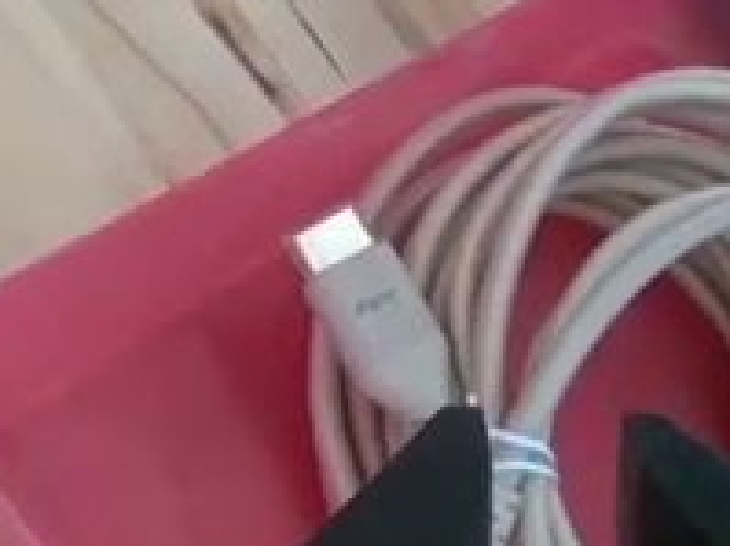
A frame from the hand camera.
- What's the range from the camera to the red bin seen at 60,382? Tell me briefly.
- The red bin seen at 60,382 sits about 0.237 metres away.
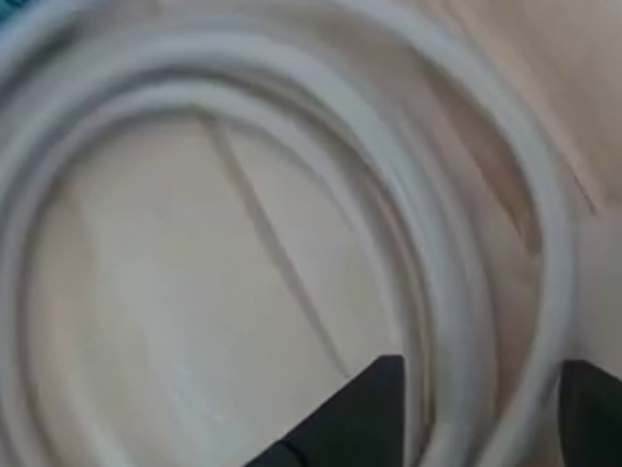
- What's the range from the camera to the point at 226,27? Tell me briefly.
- The point at 226,27 sits about 0.146 metres away.
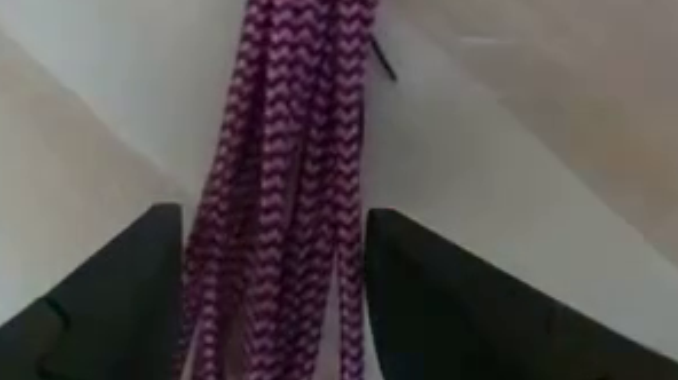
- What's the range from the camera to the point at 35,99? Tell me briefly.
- The point at 35,99 sits about 0.111 metres away.
